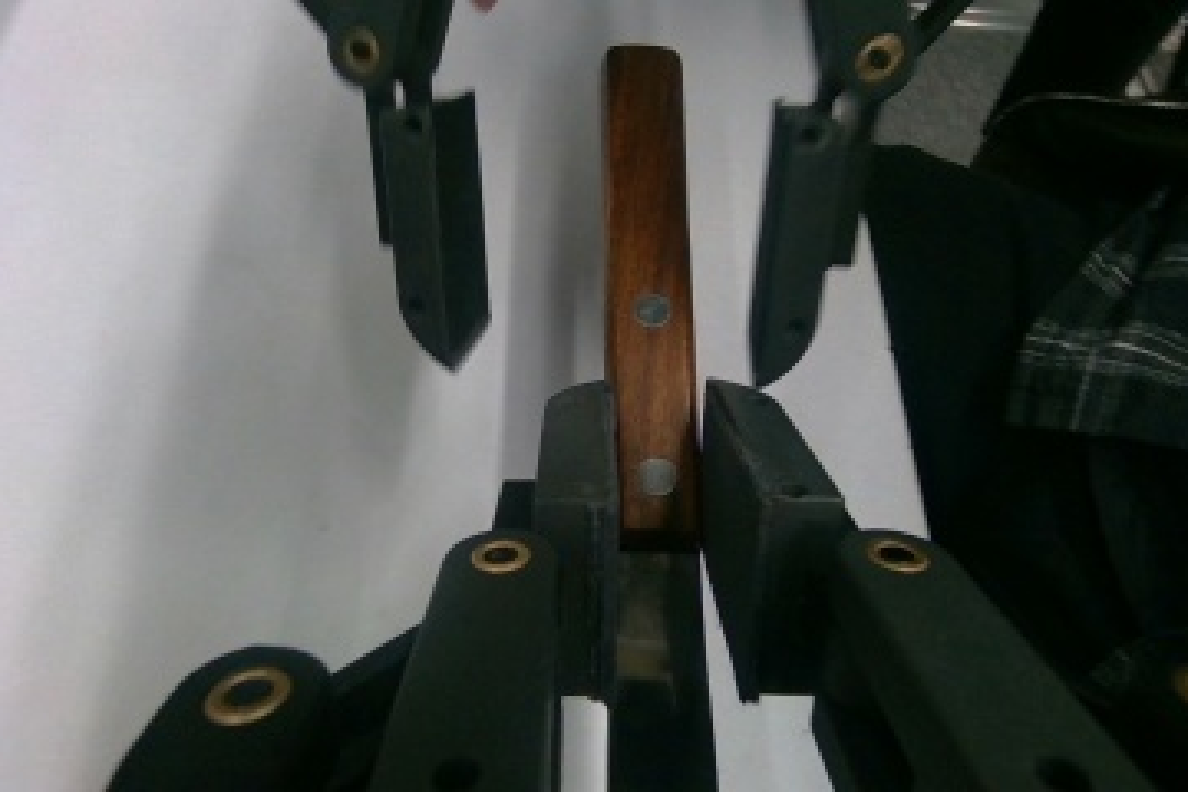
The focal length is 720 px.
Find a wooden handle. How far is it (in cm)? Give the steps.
Position in the image: (651, 371)
Opposite edges: (609, 298), (691, 295)
Apparent span = sqrt((691 - 609)^2 + (298 - 295)^2) = 82 px
Real span: about 1.2 cm
Distance = focal length * real span / apparent span = 720 * 1.2 / 82 = 10.5 cm
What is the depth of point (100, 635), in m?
0.142
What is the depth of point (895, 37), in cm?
9.0
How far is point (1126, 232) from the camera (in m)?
0.266
